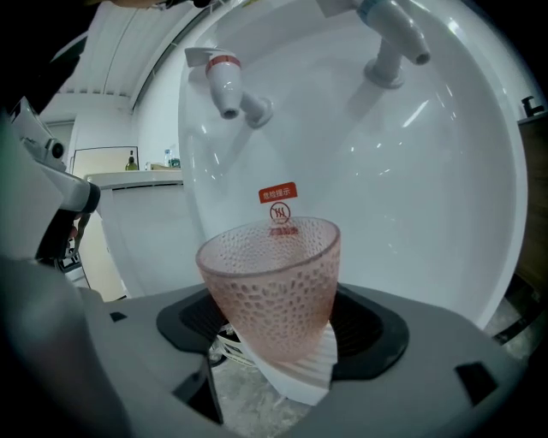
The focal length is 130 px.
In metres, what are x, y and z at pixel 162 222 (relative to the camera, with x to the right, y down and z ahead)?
(-0.465, 0.022, 0.437)

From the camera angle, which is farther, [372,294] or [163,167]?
[163,167]

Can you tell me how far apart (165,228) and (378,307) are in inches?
25.48

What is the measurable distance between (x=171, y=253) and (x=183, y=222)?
148 millimetres

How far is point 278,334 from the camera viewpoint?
0.053 m

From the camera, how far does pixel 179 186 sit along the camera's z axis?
1.641ft

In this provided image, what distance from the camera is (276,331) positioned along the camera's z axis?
2.05 inches

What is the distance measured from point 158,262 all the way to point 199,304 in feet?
1.881

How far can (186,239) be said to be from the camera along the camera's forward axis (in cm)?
52.9

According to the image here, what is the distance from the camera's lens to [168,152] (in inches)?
22.34

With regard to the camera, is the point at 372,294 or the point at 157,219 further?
the point at 157,219

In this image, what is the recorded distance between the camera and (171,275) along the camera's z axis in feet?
1.449

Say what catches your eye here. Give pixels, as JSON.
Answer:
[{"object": "white water dispenser", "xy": [360, 189]}, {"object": "blue tap", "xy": [396, 37]}, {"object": "red-capped tap", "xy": [229, 86]}, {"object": "white ribbed drip tray", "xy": [301, 370]}, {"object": "pink dimpled glass cup", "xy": [271, 287]}]

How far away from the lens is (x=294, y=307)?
5.0 centimetres

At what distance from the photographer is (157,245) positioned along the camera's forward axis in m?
0.413

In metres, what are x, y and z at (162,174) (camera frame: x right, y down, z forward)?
(-0.444, -0.172, 0.403)

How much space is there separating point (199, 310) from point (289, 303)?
0.158 ft
